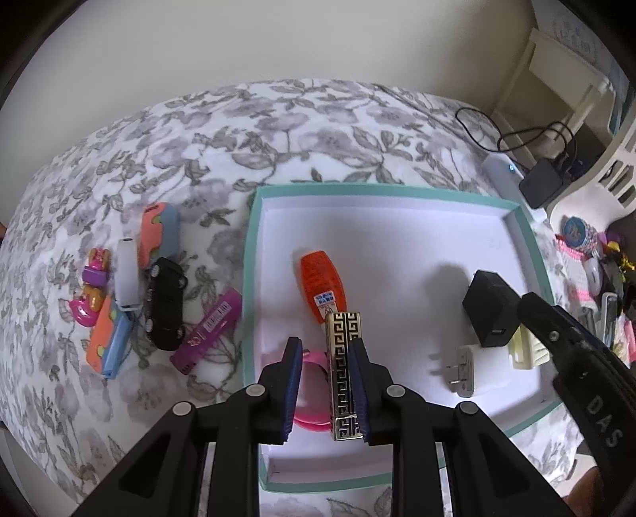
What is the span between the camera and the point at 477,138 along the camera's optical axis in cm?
29.7

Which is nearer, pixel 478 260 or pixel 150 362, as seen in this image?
pixel 150 362

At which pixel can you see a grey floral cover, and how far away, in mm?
(278,131), 259 mm

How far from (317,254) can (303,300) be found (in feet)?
0.122

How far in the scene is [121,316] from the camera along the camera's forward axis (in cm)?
15.7

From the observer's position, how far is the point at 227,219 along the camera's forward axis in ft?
0.697

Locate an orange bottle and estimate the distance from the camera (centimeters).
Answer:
[318, 286], 17.2 centimeters

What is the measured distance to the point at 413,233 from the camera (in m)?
0.214

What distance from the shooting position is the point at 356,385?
0.298 feet

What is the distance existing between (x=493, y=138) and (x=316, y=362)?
471 mm

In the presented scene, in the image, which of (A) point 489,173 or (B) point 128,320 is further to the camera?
(A) point 489,173

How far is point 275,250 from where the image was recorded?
0.201 m

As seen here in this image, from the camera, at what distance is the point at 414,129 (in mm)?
281

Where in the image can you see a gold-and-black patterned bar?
(344, 374)

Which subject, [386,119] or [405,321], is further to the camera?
[386,119]

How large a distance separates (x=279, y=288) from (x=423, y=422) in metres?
0.149

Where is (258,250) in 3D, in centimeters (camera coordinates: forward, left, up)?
(18.5, 5.0, 2.3)

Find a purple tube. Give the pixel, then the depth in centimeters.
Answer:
[211, 330], 16.7 centimeters

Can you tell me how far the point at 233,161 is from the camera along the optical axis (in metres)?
0.238

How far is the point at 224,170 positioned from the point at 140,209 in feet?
0.364

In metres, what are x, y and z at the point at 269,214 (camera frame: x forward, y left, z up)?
(0.212, 0.048, 0.059)

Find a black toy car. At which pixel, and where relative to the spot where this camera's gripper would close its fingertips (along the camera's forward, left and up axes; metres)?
(167, 306), offset (0.032, 0.120, 0.014)
